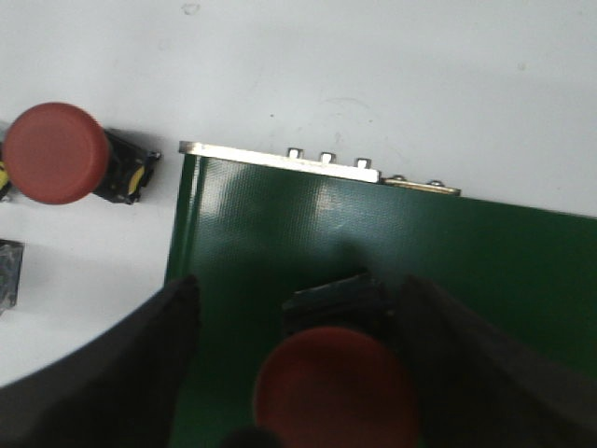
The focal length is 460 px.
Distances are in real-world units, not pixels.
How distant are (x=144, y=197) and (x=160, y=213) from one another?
0.012 metres

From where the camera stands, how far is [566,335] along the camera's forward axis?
0.185 metres

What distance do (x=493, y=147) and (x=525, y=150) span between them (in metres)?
0.018

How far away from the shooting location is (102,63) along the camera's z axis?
0.815 feet

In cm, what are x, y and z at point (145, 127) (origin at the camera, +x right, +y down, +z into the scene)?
(-8.3, -4.2, 25.0)

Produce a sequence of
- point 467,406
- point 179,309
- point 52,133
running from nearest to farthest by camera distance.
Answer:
point 467,406
point 179,309
point 52,133

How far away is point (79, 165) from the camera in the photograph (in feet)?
0.573

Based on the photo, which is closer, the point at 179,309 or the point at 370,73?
the point at 179,309

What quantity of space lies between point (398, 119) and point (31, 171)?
0.581ft

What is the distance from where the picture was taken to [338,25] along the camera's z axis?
0.252 meters

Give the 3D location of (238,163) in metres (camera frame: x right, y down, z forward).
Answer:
(-0.024, -0.016, 0.180)

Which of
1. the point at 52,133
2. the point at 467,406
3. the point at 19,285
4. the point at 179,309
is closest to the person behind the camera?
the point at 467,406

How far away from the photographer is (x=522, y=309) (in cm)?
18.4

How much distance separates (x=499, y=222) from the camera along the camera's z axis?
18.3 centimetres

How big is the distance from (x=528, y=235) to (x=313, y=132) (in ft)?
0.391

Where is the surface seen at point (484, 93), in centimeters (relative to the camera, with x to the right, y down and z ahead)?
(10.1, -6.1, 25.4)

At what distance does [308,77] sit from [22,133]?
0.460ft

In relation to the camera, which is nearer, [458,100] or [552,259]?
[552,259]

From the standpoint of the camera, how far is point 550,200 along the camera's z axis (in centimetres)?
25.5

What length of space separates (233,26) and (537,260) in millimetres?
188

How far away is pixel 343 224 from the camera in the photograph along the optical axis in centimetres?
18.2

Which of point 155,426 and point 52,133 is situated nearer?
point 155,426

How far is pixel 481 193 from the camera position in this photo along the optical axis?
0.834 feet
